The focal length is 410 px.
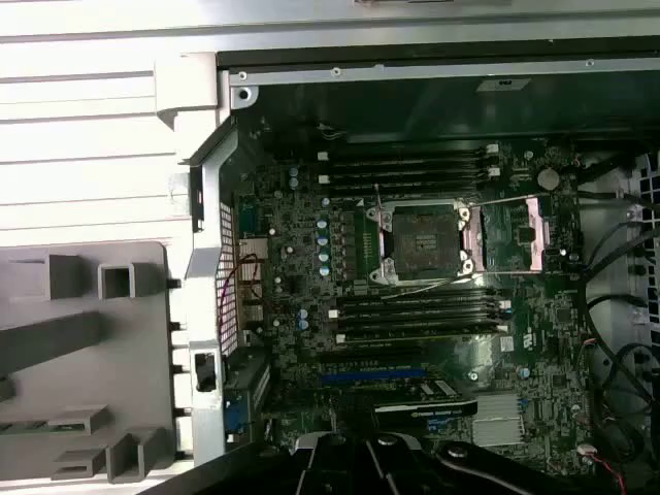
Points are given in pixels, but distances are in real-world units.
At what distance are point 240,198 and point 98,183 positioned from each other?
14.5 centimetres

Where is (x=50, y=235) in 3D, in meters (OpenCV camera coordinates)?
(-0.260, -0.015, 0.379)

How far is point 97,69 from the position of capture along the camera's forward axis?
384mm

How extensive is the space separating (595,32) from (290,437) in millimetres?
479

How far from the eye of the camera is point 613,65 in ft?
0.714

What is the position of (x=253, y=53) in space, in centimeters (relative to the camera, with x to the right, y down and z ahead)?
(-3.9, -10.4, 21.4)

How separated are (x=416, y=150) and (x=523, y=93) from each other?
0.115 m

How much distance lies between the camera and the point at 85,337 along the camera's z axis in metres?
0.352

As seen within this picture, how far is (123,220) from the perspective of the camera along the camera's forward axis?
14.99 inches

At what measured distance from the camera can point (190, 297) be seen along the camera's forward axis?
211 mm

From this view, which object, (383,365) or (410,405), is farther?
(383,365)

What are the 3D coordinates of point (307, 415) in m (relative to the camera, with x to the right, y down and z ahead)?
(-0.017, 0.141, 0.352)

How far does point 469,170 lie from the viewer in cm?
36.3

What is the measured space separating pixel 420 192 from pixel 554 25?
0.221 m

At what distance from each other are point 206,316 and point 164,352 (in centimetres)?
19.4

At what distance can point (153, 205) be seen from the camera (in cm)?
38.2

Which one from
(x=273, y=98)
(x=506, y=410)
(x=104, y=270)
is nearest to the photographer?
(x=273, y=98)

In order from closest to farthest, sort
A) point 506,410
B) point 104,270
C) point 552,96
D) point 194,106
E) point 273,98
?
point 194,106 < point 273,98 < point 552,96 < point 104,270 < point 506,410

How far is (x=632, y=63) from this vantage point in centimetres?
21.8

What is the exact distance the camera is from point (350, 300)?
356 mm

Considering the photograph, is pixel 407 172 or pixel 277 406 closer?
pixel 277 406

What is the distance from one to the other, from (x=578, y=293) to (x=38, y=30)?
55.9 cm

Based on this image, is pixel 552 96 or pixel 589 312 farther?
pixel 589 312
